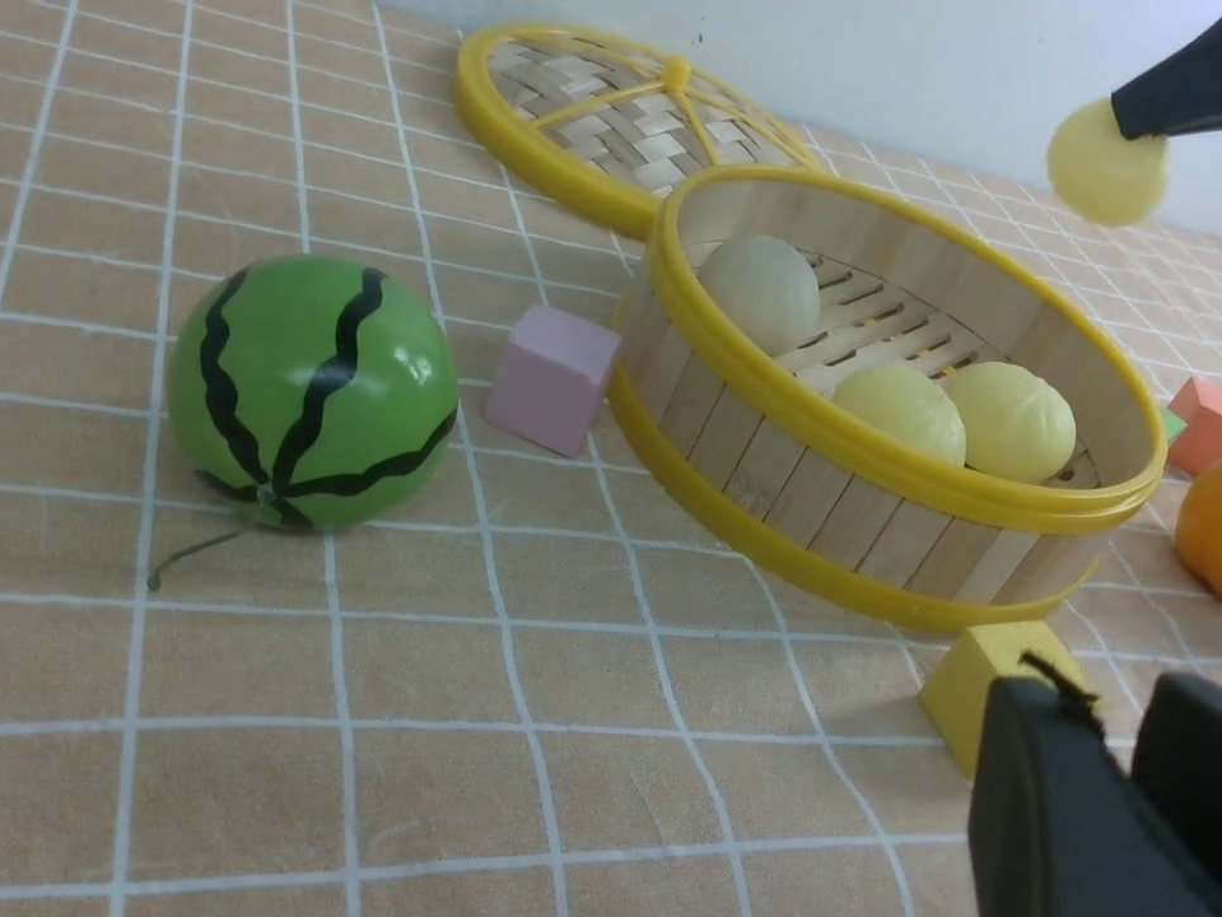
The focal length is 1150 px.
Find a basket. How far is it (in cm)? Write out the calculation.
Location: (947, 549)
Edge pixels: (637, 273), (1107, 535)
Span in the image = sqrt((1107 - 637)^2 + (535 - 273)^2) = 538 px
Physical span ≈ 19.2 cm
Distance = focal length * physical span / span in the image = 1150 * 19.2 / 538 = 41.0 cm
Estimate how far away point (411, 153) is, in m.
0.54
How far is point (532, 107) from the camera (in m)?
0.58
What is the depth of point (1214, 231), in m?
1.01
